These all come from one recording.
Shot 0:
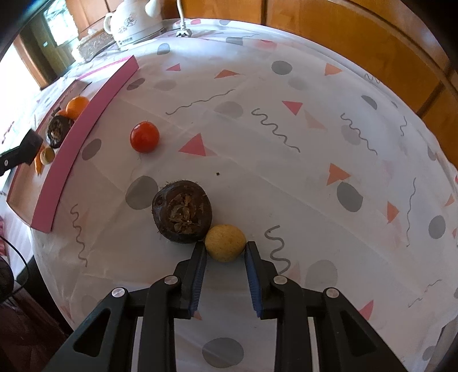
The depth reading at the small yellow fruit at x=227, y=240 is 0.106 m.
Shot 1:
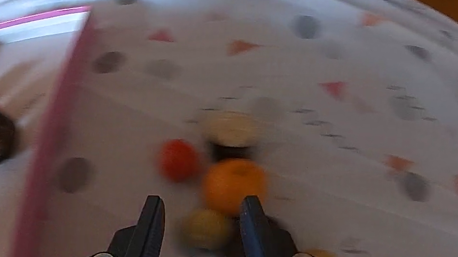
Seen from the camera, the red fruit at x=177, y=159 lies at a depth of 0.199 m.
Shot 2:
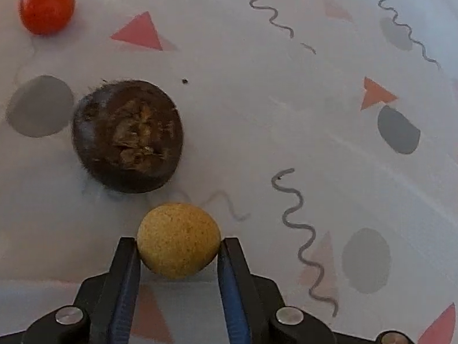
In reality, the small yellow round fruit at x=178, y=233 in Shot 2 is 0.026 m wide.
